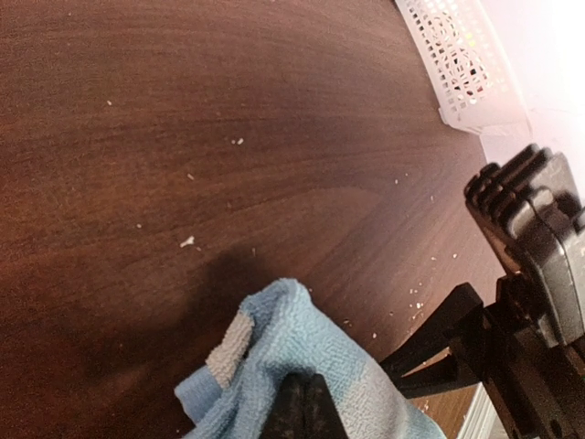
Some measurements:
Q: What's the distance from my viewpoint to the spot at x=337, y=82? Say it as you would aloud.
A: eighteen centimetres
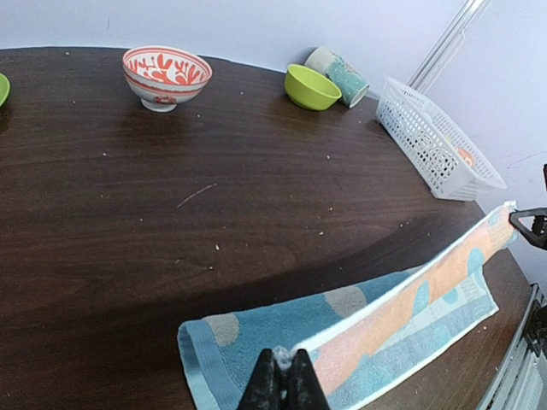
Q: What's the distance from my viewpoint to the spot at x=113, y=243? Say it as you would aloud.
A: twenty centimetres
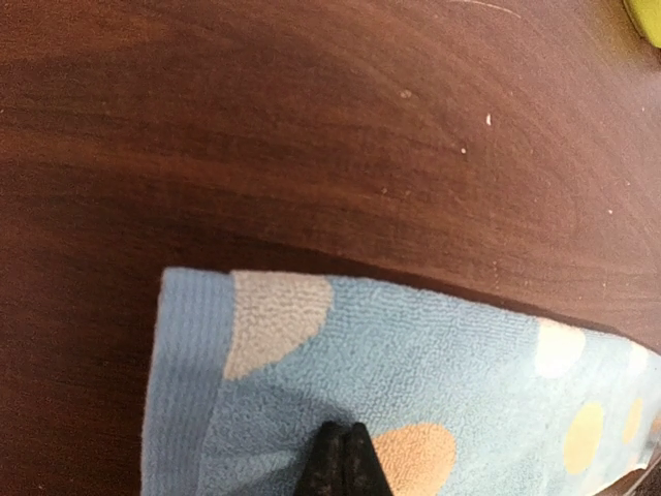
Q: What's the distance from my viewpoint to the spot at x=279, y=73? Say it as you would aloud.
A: nine centimetres
